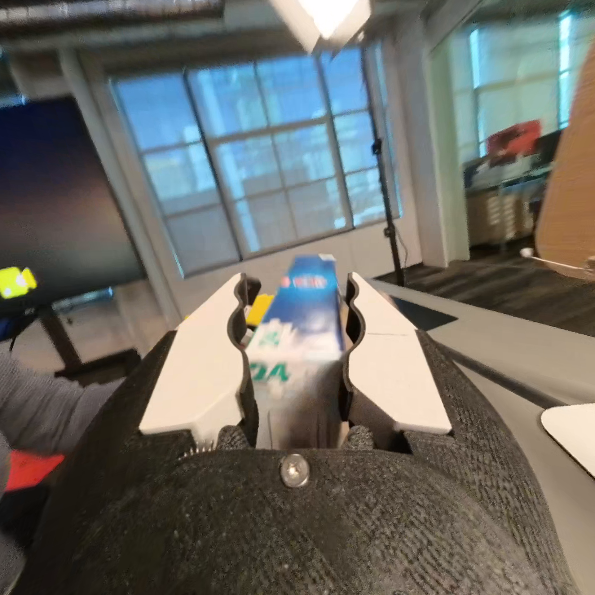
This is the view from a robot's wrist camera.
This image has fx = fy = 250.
Let me check the distance from the spot at pixel column 476, row 2 to the spot at pixel column 575, row 103. (in inches) Round it. Digits only.
Answer: 132
how far is the spot at pixel column 547, row 224 from the spot at pixel column 481, row 363 in real life
(in inches) Round it. Digits only.
Answer: 8
Is the spot at pixel column 271, row 338 nearer the camera than the spot at pixel column 577, row 303, or is it the reverse?
Answer: spot at pixel column 271, row 338
Checking: how far is the spot at pixel column 333, row 158 from my camera right now? (in inches) Round it. Digits only.
Answer: 125
Along the viewing direction, how far away is the spot at pixel column 476, row 2? (in inches) Round it. Digits only.
Answer: 86
